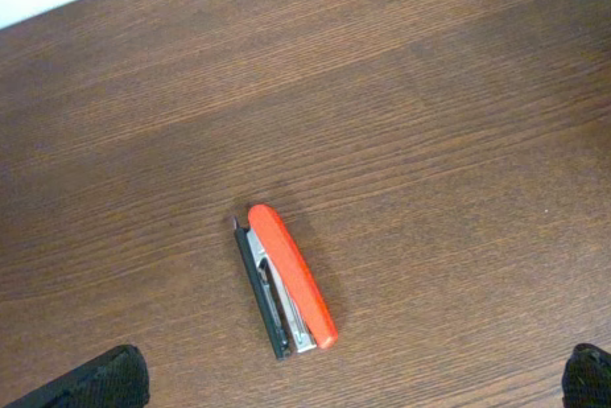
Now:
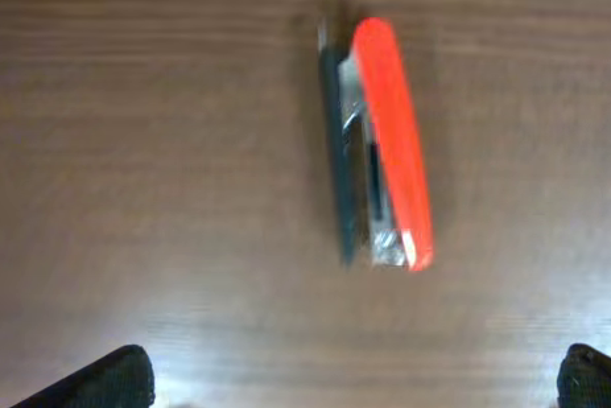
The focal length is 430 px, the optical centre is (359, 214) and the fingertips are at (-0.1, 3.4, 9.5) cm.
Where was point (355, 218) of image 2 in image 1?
[280, 325]
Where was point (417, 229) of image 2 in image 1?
[316, 317]
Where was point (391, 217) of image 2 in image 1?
[298, 315]
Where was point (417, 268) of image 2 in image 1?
[326, 345]
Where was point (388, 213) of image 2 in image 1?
[296, 313]
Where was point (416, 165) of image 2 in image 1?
[305, 277]
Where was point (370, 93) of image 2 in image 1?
[262, 242]
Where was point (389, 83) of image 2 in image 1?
[274, 234]
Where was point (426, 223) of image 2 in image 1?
[325, 314]
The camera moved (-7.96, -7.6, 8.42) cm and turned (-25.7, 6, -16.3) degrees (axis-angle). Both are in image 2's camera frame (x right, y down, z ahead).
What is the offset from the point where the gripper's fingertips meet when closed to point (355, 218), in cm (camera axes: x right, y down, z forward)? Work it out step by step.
In image 1: (280, 325)
Lens distortion: small
Without the rotation = (280, 325) rotated by (25.7, -6, 16.3) degrees = (231, 97)
Parallax in x = 231 - 355 = -124 px
Pixels from centre = 231 - 359 = -128 px
Depth = (focal length * move right - pixels from centre * move ahead) / parallax = (430 * (-7.96) - (-128) * 8.42) / (-124) = (-3422.8 - (-1077.76)) / (-124) = -2345.04 / (-124) = 18.9 cm
Right of the camera = (x - centre x) * depth / focal length = (355 - 359) * 18.9 / 430 = -0.2 cm
Down from the camera = (y - centre y) * depth / focal length = (218 - 214) * 18.9 / 430 = 0.2 cm
From the fingertips = (right, down, depth) - fingertips = (-0.2, 0.2, 18.9) - (-0.1, 3.4, 9.5) = (-0.1, -3.2, 9.4) cm
Between the fingers? no
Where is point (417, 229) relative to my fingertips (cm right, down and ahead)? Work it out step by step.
In image 1: (316, 317)
Lens distortion: small
Without the rotation = (316, 317) rotated by (25.7, -6, 16.3) degrees = (270, 100)
Parallax in x = 270 - 417 = -147 px
Pixels from centre = 270 - 359 = -89 px
Depth = (focal length * move right - pixels from centre * move ahead) / parallax = (430 * (-7.96) - (-89) * 8.42) / (-147) = (-3422.8 - (-749.38)) / (-147) = -2673.42 / (-147) = 18.2 cm
Right of the camera = (x - centre x) * depth / focal length = (417 - 359) * 18.2 / 430 = 2.5 cm
Down from the camera = (y - centre y) * depth / focal length = (229 - 214) * 18.2 / 430 = 0.6 cm
From the fingertips = (right, down, depth) - fingertips = (2.5, 0.6, 18.2) - (-0.1, 3.4, 9.5) = (2.6, -2.8, 8.7) cm
Between the fingers? no
